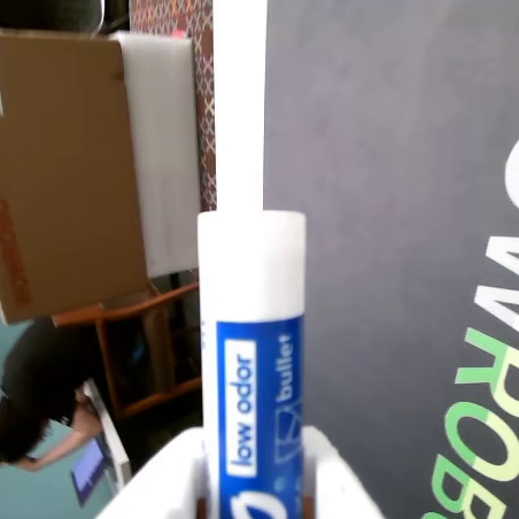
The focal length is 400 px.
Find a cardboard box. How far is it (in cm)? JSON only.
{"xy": [44, 153], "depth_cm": 52.4}
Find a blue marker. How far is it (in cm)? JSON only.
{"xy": [250, 359], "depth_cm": 8.1}
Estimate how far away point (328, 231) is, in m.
0.256
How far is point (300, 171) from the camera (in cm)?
26.7
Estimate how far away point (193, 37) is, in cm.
57.3
